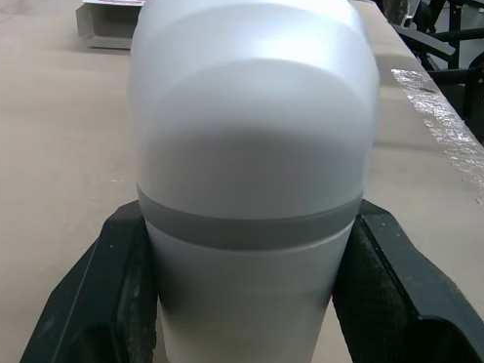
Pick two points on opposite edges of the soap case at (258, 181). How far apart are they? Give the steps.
True span ≈ 4.1 cm
Edge pixels: (137, 181), (364, 181)
Apparent span = 364 - 137 = 227 px
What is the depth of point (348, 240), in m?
0.076
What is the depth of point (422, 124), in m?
0.270
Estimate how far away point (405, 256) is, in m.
0.066
